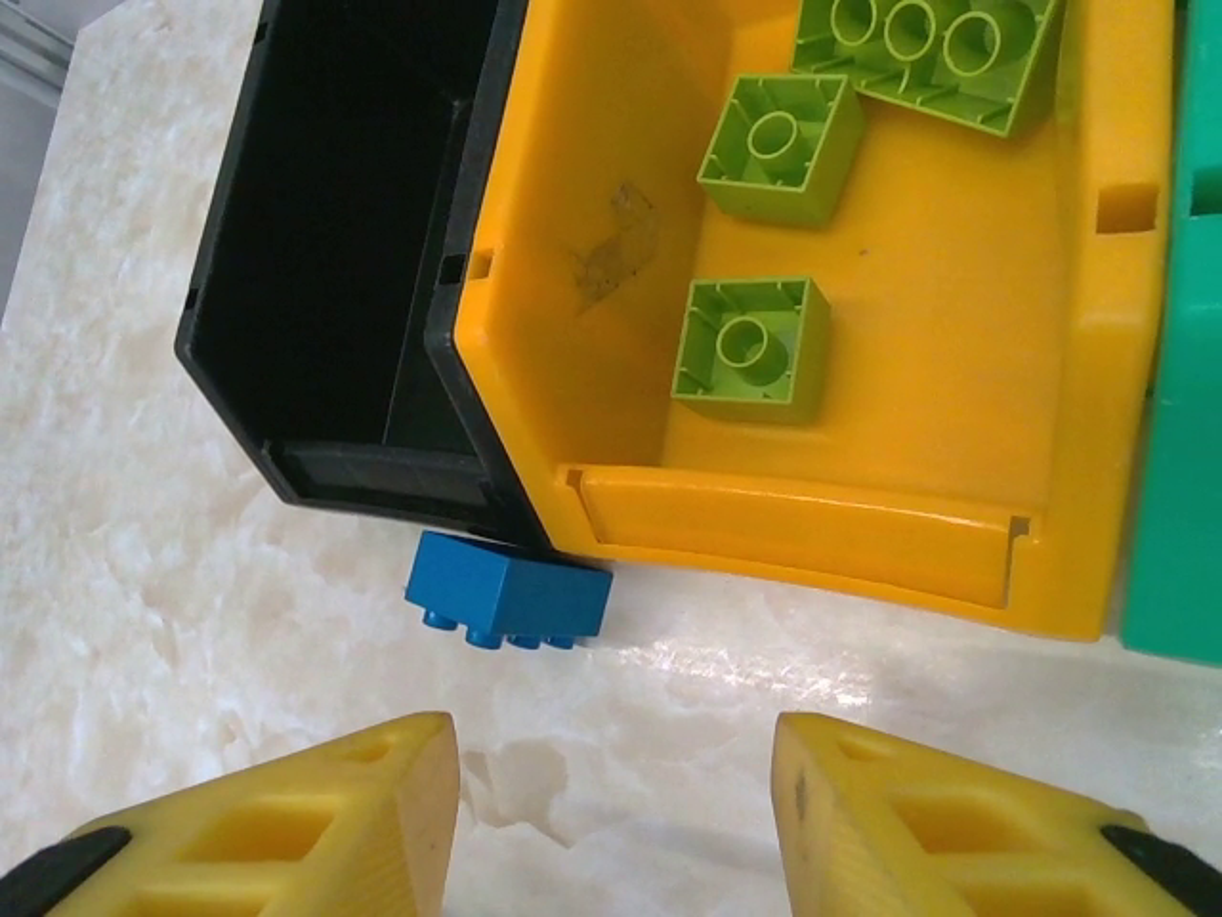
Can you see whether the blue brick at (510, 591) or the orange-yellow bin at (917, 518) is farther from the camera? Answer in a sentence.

Comparing the blue brick at (510, 591) with the orange-yellow bin at (917, 518), the object at greater depth is the blue brick.

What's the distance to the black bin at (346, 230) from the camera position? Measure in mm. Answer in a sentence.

From the lens, the black bin at (346, 230) is about 263 millimetres away.

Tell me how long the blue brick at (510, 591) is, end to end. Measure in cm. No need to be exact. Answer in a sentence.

From one end to the other, the blue brick at (510, 591) is roughly 6 centimetres.

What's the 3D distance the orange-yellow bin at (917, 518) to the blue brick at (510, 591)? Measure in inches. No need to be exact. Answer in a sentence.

A straight line from the orange-yellow bin at (917, 518) to the blue brick at (510, 591) would be 4 inches long.

